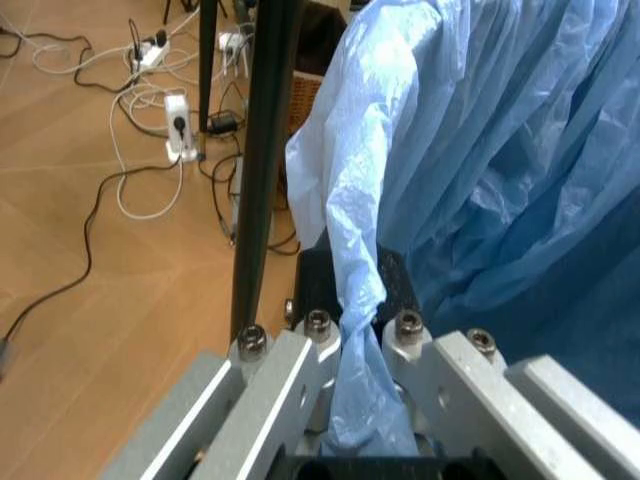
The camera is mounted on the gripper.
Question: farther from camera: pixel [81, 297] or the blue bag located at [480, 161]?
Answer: pixel [81, 297]

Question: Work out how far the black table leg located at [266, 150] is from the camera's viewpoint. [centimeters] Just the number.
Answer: 37.2

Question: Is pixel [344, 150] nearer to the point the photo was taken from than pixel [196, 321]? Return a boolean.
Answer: true

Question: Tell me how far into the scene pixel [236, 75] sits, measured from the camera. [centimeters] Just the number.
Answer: 148.9

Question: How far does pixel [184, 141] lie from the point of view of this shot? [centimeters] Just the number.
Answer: 112.0

